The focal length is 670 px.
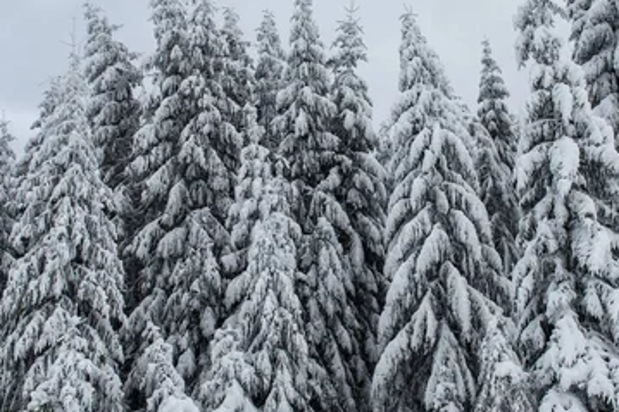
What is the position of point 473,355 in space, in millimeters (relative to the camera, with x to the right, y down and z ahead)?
(4785, 4372, 19290)

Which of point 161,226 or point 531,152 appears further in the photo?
point 161,226

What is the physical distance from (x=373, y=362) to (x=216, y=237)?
6.83m

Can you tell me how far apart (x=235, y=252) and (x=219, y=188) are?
7.84 ft

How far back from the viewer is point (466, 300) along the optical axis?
61.2 ft

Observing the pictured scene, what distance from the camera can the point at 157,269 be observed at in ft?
71.7

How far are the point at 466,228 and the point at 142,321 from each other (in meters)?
10.3

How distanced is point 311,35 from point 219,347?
11760 millimetres

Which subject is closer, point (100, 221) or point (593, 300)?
point (593, 300)

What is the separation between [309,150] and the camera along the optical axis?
2306 centimetres

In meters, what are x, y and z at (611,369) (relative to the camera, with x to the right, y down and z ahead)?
(6.33, 3.44, 13.65)

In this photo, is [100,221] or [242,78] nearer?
[100,221]

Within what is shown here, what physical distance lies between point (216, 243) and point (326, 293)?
3885mm

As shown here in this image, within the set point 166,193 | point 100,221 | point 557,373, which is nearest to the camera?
point 557,373

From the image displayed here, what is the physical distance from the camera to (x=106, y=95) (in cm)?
2520

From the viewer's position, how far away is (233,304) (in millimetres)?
20913

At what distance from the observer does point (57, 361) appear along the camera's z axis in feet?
54.5

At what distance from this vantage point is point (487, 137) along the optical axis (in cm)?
2468

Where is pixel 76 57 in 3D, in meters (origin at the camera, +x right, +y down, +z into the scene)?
(-6.65, -4.27, 19.57)

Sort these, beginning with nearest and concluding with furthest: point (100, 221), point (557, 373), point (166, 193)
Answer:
point (557, 373) → point (100, 221) → point (166, 193)

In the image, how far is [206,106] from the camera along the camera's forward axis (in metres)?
22.8

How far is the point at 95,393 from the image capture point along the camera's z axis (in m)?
17.6

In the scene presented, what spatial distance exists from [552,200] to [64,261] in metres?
12.4
